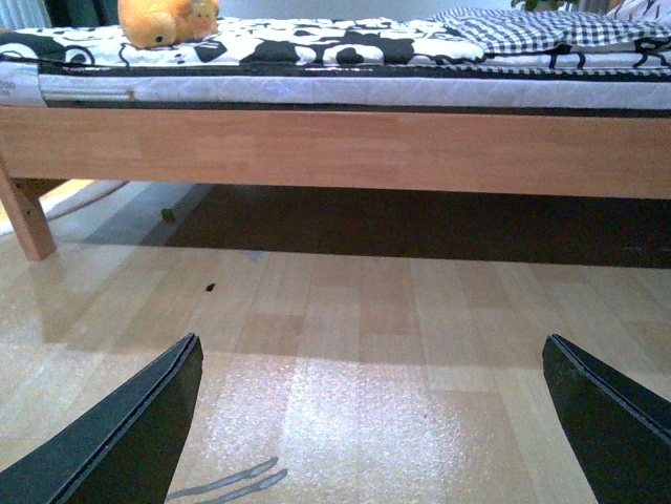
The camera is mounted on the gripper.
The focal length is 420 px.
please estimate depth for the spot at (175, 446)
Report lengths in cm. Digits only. 8.7
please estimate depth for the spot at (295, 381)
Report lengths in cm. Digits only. 78.3
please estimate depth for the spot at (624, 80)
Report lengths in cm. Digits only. 83.5
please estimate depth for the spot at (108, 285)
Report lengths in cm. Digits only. 103.4
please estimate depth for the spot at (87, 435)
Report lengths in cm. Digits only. 6.8
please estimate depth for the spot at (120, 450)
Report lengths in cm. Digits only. 6.9
